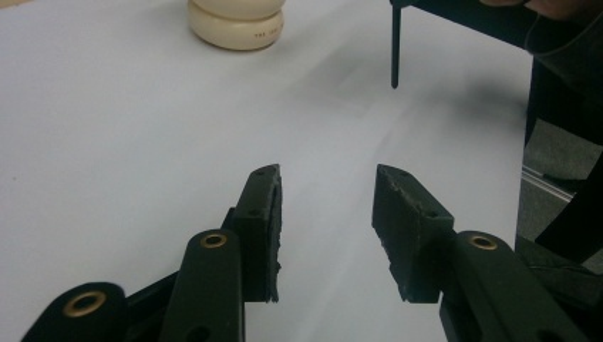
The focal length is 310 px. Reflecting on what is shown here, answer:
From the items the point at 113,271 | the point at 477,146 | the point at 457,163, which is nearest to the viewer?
the point at 113,271

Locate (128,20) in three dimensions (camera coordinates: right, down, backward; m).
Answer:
(-0.180, -0.157, -0.320)

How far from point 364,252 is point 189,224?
0.371ft

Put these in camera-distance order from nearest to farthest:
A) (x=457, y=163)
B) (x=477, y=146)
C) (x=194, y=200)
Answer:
(x=194, y=200) → (x=457, y=163) → (x=477, y=146)

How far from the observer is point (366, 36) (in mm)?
391

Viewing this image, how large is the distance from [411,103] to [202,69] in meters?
0.211

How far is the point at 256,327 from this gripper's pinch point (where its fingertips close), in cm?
9.7

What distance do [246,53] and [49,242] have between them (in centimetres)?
23.6

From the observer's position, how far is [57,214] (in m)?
0.181

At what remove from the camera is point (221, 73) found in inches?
11.51

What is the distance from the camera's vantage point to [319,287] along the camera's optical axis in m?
0.181

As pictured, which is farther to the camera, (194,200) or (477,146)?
(477,146)

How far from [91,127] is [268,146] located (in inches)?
5.14

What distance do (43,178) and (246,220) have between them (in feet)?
0.632

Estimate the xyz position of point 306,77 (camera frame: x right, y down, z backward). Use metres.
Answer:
(0.007, -0.094, -0.312)

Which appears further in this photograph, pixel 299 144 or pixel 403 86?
pixel 403 86

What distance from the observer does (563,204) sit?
1040 millimetres

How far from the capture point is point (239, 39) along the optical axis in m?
0.304

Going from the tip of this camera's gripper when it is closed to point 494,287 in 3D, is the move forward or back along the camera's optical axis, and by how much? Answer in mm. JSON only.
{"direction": "back", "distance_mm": 56}

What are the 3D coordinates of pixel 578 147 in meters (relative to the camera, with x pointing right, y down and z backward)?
(1.158, -0.095, -1.271)

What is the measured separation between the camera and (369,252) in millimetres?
201

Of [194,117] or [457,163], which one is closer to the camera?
[194,117]

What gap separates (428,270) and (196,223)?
0.152 metres

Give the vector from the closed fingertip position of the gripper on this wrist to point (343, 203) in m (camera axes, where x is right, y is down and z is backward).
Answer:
(0.021, 0.017, -0.110)

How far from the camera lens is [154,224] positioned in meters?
0.188

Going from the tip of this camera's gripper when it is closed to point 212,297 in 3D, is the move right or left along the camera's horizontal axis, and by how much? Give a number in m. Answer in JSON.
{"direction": "left", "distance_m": 0.026}

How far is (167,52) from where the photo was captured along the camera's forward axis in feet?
0.981
